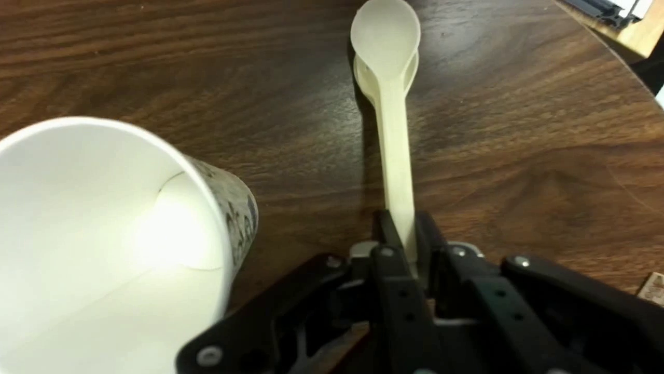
[request] How far is it from the spot at (546, 20) over to the spot at (135, 37)?
(A) 20.8 inches
(B) 98.8 inches
(C) 9.5 inches
(D) 45.3 inches
[reply] (C)
[request] Is the spot at (546, 20) in excess of 20 inches from the lens?
(A) Yes
(B) No
[reply] (B)
[request] The spot at (247, 155) is how far from the camera?
(A) 9.0 inches
(B) 13.2 inches
[reply] (A)
[request] What's the camera depth reading for the spot at (41, 143)?
(A) 4.7 inches
(B) 8.4 inches
[reply] (A)
[request] Which sits further from the lens, the spot at (296, 271) or the spot at (516, 172)?
(A) the spot at (296, 271)
(B) the spot at (516, 172)
[reply] (B)
[request] Is the spot at (135, 37) out past 16 inches from the camera?
(A) No
(B) Yes
[reply] (A)
